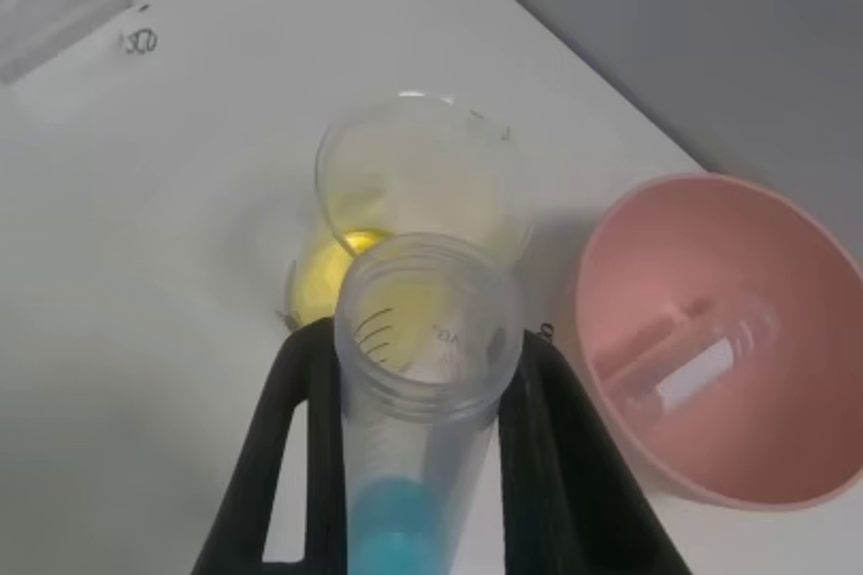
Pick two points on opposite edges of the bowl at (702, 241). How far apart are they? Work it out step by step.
Physical size ≈ 15.1 cm
Edges: (642, 188), (822, 502)
Size in pixels = sqrt((822 - 642)^2 + (502 - 188)^2) = 362 px
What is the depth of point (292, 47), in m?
0.377
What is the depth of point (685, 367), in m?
0.345
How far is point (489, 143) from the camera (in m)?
0.263
